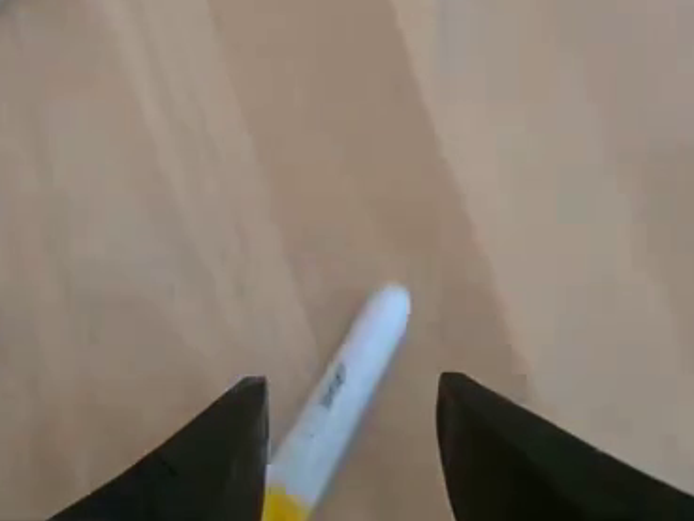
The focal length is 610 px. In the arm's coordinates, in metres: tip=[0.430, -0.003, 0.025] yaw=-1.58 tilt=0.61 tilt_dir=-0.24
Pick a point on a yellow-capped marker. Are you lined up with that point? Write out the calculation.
Yellow-capped marker: at (324, 422)
Spot straight below the gripper: (319, 404)
Offset right in the image ~ 0.001 m
Offset up in the image ~ -0.004 m
Image right, in the arm's axes = (cos(yaw), sin(yaw)) = (cos(-1.58), sin(-1.58)) = (-0.009, -1.000)
Image up, in the arm's axes = (-sin(yaw), cos(yaw)) = (1.000, -0.009)
Move = offset right * image right + offset up * image up = 0.001 * (-0.009, -1.000) + (-0.004) * (1.000, -0.009) = (-0.004, -0.001) m
Goal = tip + move = (0.430, -0.003) + (-0.004, -0.001) = (0.426, -0.004) m
Length of the move = sqrt((-0.004)**2 + (-0.001)**2) = 0.004 m
Lined up (within 0.02 m)? 0.004 < 0.02, so yes
